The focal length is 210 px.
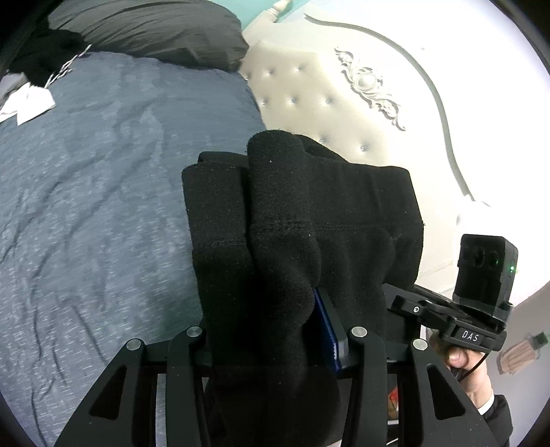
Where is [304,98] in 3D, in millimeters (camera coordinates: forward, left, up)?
(618, -98, 469)

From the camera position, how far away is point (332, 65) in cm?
53.5

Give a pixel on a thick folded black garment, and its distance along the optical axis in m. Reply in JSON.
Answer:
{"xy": [292, 224], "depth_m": 0.088}

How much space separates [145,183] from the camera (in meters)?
0.346

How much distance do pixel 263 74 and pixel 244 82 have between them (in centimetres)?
9.5

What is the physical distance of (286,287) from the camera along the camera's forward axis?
0.084m

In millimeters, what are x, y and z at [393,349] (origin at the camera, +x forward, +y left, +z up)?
(71, -49, -48)

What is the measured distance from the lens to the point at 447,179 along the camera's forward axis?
422mm

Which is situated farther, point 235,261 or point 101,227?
point 101,227

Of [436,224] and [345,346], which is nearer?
[345,346]

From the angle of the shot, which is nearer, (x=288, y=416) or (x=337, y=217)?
(x=288, y=416)

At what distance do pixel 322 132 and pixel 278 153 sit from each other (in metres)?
0.607

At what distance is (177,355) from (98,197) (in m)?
0.351

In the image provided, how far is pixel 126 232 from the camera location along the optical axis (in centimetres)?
28.9

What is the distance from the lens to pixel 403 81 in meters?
0.422

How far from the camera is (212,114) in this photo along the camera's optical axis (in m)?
0.569

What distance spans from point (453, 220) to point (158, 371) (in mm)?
649

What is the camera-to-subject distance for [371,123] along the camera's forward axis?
1.690 ft

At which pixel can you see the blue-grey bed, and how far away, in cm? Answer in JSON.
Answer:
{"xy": [103, 206], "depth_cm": 27.0}
